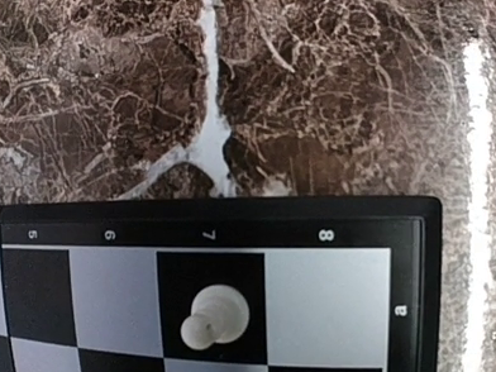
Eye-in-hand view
Input: Tell me how wide the pawn seen at [219, 310] is. Use m. Just the number.
Output: 0.015
Input: From the camera, how far is the pawn seen at [219, 310]? Use m. Just the number.
Output: 0.107
